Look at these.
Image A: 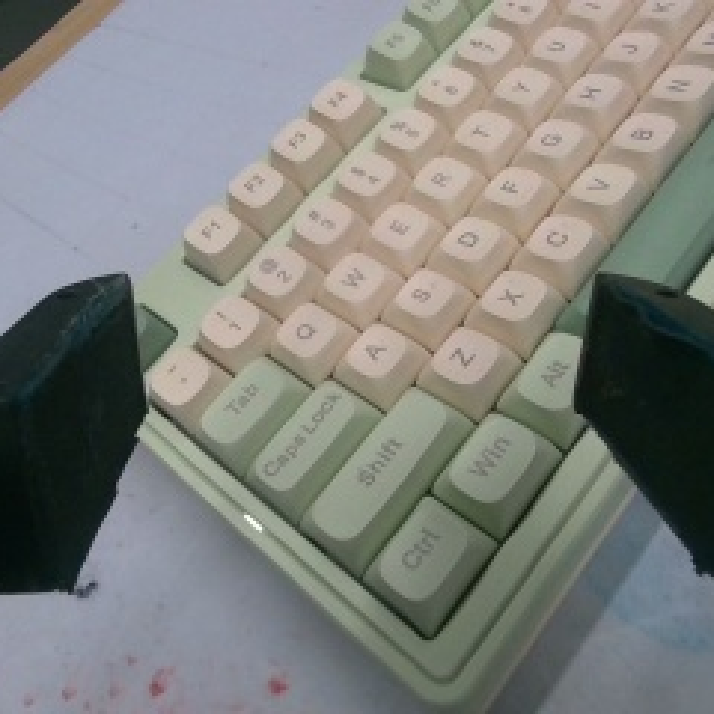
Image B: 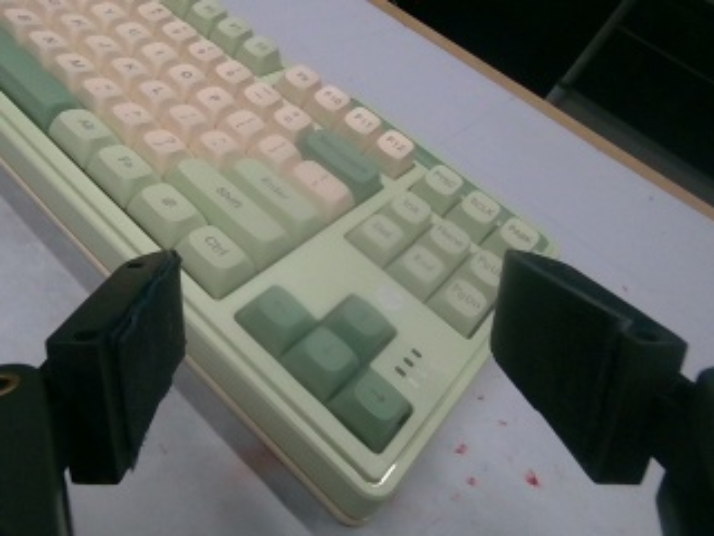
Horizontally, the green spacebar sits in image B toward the left.
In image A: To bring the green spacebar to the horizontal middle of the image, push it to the left.
